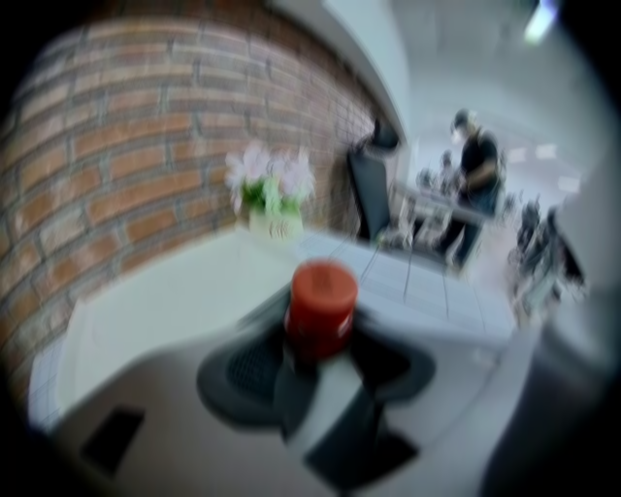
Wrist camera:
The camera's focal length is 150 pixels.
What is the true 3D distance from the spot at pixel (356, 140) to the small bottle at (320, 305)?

936 mm

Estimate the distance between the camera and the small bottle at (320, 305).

63 mm

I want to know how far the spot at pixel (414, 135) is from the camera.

1600 mm

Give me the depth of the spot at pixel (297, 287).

72 mm

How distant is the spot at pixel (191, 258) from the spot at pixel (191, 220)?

185 mm

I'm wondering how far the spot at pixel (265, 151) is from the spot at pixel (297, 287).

314 mm

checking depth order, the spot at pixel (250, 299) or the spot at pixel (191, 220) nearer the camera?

The spot at pixel (250, 299)

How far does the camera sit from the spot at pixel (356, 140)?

701 mm

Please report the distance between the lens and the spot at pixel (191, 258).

136 mm

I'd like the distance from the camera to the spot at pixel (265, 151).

271 mm

